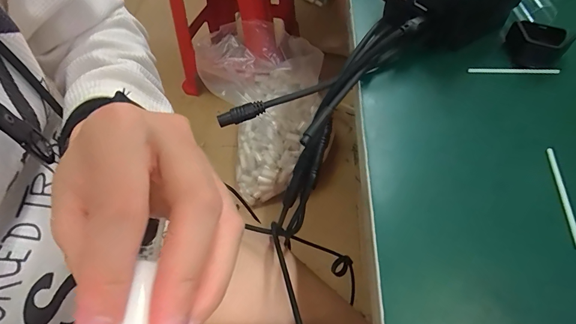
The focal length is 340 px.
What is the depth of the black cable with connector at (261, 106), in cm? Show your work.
Edges: (218, 124), (422, 22)
Actual size ≈ 16.0 cm
Size in the image = √((422 - 218)² + (124 - 22)²) = 228 px
Distance from the camera = focal length · actual size / size in the image = 340 · 16.0 / 228 = 23.9 cm
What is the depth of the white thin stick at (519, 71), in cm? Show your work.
Edges: (467, 70), (560, 72)
Actual size ≈ 6.4 cm
Size in the image = √((560 - 467)² + (72 - 70)²) = 93 px
Distance from the camera = focal length · actual size / size in the image = 340 · 6.4 / 93 = 23.4 cm
